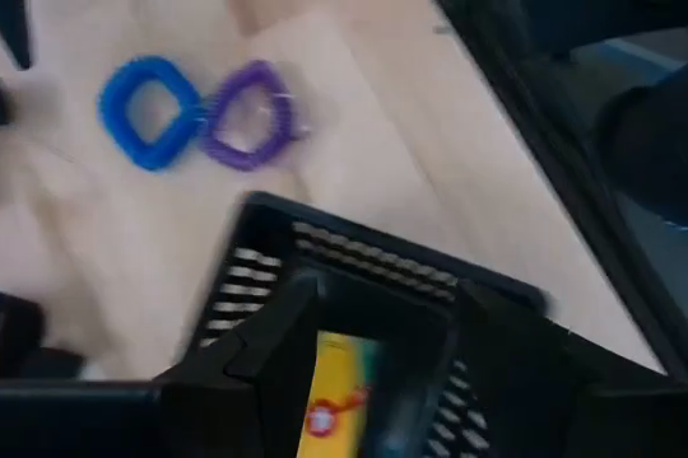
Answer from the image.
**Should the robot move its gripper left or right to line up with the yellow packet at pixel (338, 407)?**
left

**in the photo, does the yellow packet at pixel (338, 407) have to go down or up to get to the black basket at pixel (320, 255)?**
up

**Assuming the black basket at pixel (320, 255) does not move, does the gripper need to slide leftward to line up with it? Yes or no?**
yes

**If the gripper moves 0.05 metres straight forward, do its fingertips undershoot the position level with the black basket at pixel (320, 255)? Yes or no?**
yes

